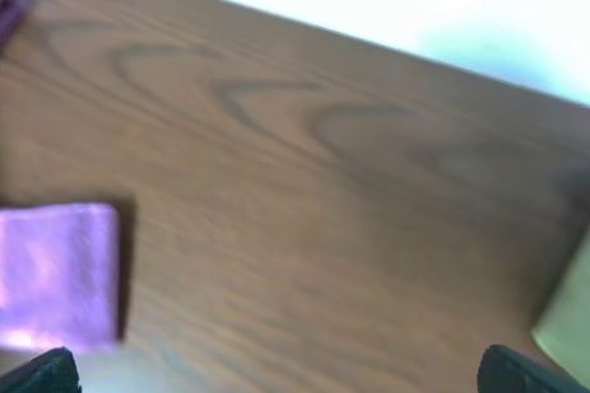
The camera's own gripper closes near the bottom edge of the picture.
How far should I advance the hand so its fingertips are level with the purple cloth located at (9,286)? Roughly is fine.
Approx. 18 cm.

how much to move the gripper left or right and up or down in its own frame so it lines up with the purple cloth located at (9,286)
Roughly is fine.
Move the gripper 19 cm left and 9 cm down.

